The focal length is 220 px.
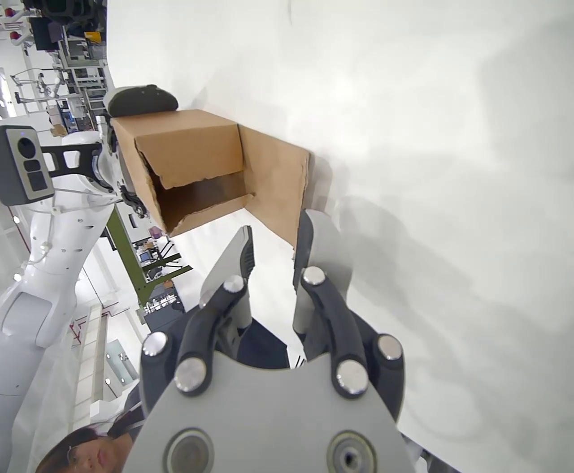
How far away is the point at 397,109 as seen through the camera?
0.078 meters

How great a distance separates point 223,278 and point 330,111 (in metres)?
0.093

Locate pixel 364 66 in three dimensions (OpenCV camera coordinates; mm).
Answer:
(35, -64, 81)

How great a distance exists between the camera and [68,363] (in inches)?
183.25

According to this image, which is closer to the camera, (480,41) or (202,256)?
(480,41)

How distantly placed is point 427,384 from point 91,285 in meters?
7.240

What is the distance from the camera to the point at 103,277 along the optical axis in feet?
17.474

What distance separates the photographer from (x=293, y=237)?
0.158 metres

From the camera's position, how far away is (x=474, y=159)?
0.066 metres

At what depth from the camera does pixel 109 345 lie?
200.66 inches

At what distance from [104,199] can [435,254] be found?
0.409m

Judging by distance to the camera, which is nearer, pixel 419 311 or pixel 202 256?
pixel 419 311

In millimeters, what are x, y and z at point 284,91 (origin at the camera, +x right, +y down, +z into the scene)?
(4, -77, 118)

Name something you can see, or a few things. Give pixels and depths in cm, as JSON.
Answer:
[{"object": "carton", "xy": [189, 147], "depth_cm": 15.2}]

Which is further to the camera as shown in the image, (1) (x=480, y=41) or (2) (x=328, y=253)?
(2) (x=328, y=253)

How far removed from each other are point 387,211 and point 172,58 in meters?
0.267

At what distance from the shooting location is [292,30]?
0.325 feet

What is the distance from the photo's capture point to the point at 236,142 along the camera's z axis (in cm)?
17.4
